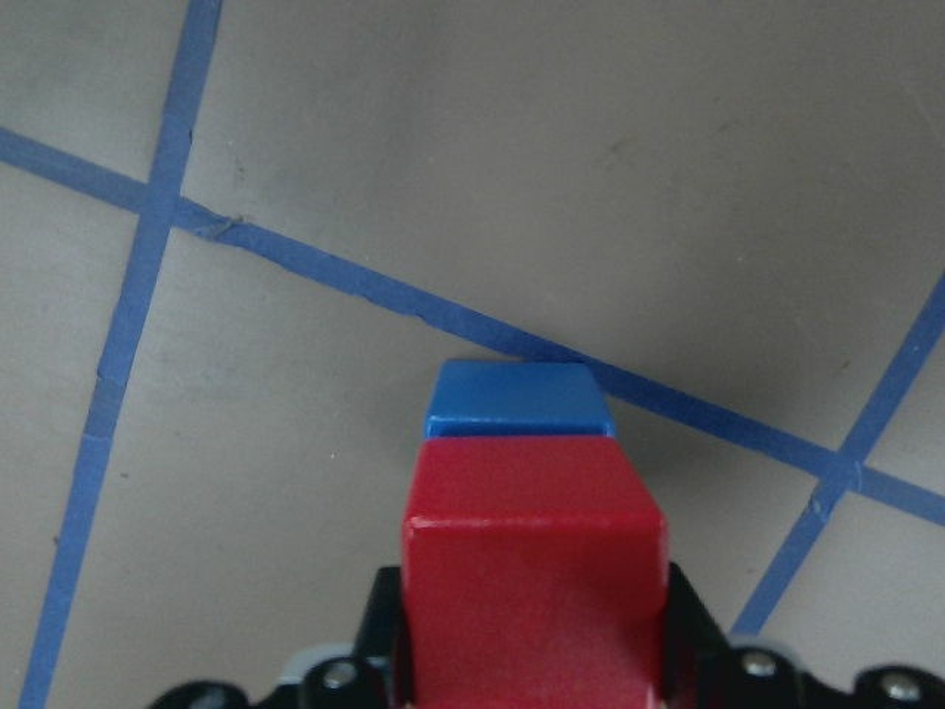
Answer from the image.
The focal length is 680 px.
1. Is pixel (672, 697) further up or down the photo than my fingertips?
Down
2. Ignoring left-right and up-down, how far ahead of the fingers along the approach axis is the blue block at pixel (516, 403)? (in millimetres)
Approximately 28 mm
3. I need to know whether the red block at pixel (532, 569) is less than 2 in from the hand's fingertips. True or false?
True
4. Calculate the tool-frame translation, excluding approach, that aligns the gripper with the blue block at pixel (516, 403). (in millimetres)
1 mm left / 43 mm up
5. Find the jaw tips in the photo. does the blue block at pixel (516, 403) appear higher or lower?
Higher
